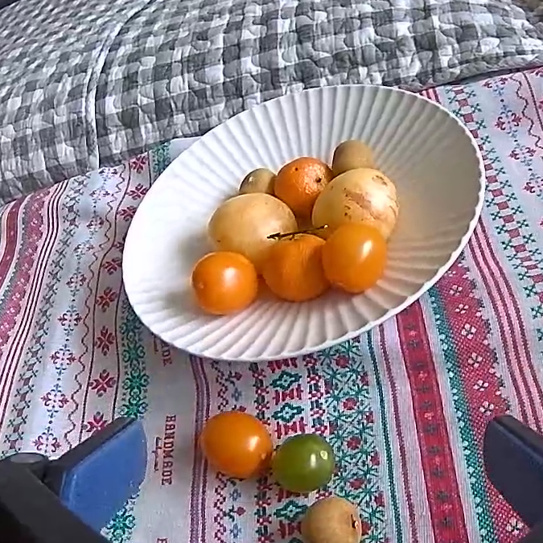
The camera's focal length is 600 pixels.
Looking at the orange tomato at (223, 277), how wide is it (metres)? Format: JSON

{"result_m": 0.033}

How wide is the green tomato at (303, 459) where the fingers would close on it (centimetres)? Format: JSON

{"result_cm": 2.8}

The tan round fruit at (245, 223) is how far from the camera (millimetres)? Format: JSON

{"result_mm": 321}

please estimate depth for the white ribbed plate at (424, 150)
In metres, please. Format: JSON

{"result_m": 0.339}

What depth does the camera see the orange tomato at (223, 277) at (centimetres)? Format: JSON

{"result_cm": 29.8}

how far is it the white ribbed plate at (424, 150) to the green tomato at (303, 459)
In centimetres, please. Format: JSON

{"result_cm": 18.9}

